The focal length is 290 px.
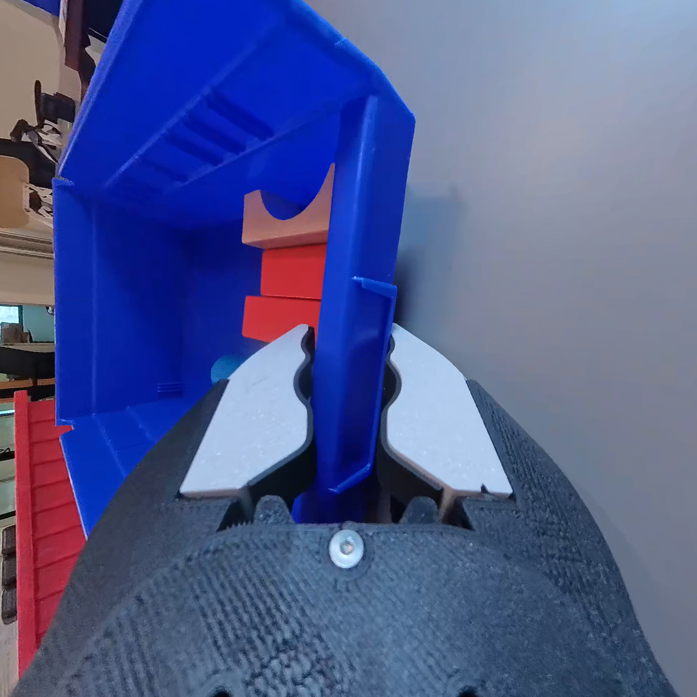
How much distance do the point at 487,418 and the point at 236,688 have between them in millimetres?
72

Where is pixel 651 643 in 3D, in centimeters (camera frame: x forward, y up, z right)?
(8.7, -8.8, 9.1)

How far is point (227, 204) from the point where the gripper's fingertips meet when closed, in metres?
0.142

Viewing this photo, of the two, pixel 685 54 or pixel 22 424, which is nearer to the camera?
pixel 685 54

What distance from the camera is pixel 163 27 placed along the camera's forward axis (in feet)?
0.290

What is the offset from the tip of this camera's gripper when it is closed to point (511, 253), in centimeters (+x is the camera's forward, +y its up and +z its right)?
(-3.3, 2.7, 6.2)

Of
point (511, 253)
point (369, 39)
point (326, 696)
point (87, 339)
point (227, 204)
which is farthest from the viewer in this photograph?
point (87, 339)

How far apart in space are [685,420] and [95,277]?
377 millimetres

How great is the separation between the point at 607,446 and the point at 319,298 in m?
0.126

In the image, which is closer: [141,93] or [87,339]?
[141,93]

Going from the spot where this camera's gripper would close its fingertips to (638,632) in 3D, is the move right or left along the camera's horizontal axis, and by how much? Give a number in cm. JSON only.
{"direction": "right", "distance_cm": 4.4}

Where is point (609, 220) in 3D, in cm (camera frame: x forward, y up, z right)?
(9.3, 4.0, 8.3)

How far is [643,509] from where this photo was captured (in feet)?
0.290

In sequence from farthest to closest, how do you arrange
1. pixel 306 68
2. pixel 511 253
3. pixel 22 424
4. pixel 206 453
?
pixel 22 424, pixel 511 253, pixel 306 68, pixel 206 453

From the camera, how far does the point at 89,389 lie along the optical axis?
0.888ft

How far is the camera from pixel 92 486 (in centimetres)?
18.8

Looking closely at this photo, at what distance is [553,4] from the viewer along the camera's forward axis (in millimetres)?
101

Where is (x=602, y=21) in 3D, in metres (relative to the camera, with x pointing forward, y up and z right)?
(0.093, 0.104, 0.080)

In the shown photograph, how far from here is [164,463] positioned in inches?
2.66

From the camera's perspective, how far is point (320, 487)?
0.110 m

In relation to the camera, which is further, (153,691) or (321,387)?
(321,387)

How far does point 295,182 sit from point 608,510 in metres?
0.190

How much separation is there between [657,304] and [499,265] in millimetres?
47

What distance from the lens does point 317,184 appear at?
0.154 meters

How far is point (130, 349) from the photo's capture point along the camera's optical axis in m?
0.289

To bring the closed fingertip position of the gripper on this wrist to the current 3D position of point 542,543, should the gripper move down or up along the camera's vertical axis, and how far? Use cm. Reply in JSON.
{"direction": "down", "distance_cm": 4.5}

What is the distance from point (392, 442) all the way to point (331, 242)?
0.225 ft
